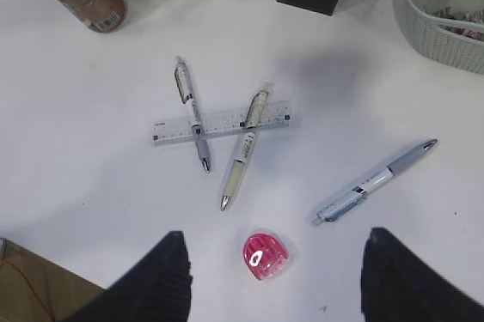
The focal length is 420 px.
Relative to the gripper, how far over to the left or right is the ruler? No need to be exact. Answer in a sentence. Relative to the jaws, the side-to-side position of the ruler is 49 millimeters to the left.
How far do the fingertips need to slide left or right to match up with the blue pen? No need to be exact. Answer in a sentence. Seen from the wrist camera, the blue pen is offset from the fingertips by 104 millimeters to the right.
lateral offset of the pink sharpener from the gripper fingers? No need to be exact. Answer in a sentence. The side offset from the fingertips to the pink sharpener works out to 3 millimeters to the left.
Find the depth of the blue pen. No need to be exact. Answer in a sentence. Looking through the camera, the blue pen is about 411 millimeters away.
